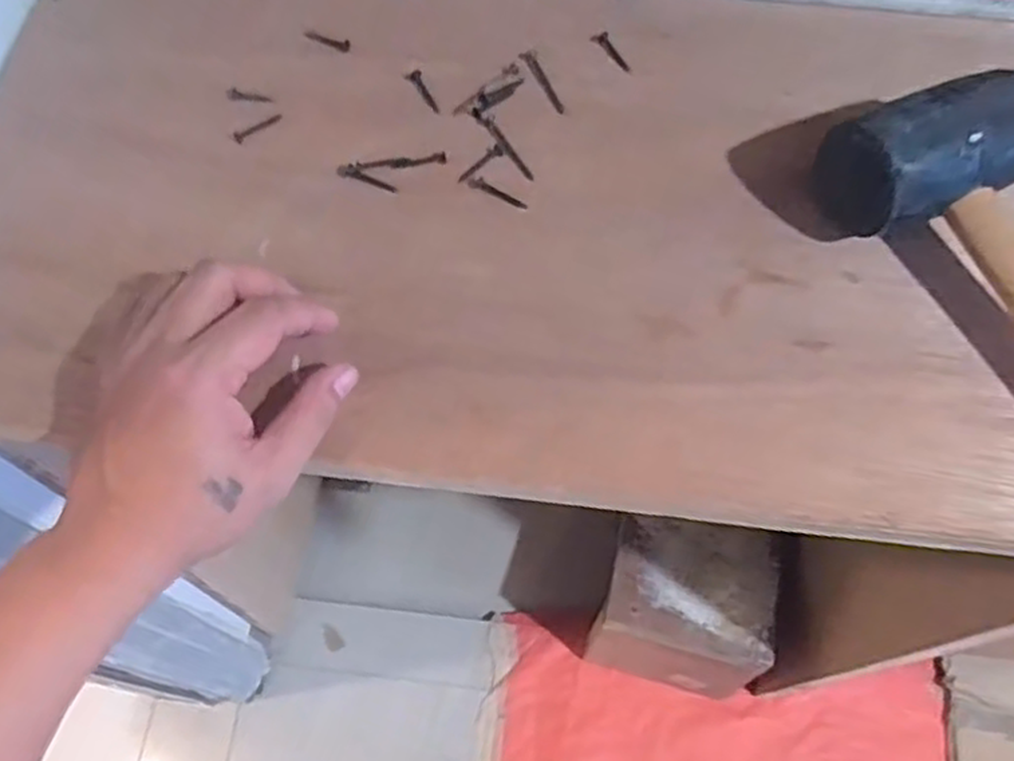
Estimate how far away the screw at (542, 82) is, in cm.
47.1
